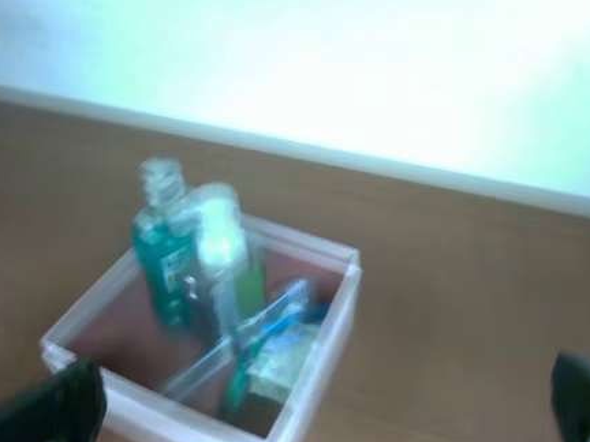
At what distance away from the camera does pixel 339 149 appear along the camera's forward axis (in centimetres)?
71.4

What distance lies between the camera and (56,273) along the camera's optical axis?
51.7 cm

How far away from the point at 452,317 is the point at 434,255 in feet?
0.301

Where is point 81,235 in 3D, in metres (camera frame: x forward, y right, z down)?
(0.565, -0.266, 0.018)

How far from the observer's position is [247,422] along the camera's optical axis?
1.276 feet

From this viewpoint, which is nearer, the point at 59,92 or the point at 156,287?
the point at 156,287

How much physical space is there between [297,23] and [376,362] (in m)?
0.453

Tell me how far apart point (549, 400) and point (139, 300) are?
0.404m

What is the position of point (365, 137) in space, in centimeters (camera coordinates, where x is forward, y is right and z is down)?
(68.5, 11.0, -13.0)

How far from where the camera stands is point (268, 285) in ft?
1.645

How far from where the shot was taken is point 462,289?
0.500 metres

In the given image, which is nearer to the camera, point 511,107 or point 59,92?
point 511,107

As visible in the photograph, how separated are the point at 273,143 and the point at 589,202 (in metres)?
0.484

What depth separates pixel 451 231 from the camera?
0.573 meters

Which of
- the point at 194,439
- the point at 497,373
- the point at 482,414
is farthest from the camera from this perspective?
the point at 497,373

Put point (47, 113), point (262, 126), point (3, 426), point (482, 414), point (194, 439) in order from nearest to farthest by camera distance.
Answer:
point (3, 426)
point (194, 439)
point (482, 414)
point (262, 126)
point (47, 113)

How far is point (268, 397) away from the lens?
1.317 feet

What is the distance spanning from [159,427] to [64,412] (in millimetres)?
311

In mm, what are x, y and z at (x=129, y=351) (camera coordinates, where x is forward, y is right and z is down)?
(441, -162, 128)

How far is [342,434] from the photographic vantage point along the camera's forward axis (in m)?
0.382

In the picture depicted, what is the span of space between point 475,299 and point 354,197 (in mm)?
218

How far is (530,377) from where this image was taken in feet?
1.375

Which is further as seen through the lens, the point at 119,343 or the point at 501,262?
the point at 501,262
